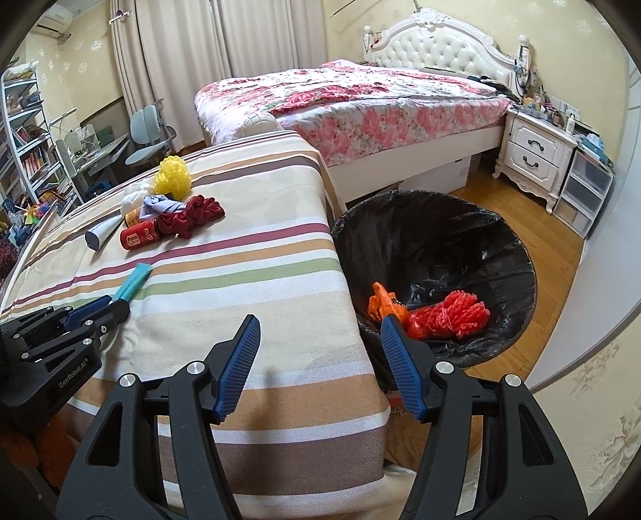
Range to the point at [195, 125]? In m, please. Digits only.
2.25

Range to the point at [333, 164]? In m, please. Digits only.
0.76

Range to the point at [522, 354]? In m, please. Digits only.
0.62

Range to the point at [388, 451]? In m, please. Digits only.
0.52

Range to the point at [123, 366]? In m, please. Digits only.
0.12

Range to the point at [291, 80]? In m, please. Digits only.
1.27

